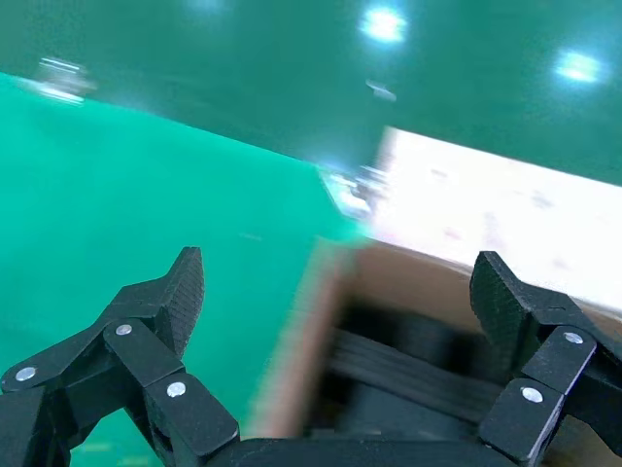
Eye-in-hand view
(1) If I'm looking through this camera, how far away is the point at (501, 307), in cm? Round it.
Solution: 13 cm
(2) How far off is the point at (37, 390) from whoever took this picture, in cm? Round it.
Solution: 8 cm
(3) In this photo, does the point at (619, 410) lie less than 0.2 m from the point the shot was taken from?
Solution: Yes
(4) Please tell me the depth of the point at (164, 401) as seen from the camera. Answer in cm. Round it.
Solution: 8 cm
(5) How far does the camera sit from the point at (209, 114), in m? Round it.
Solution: 0.61 m
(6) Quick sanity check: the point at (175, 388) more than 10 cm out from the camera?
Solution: No
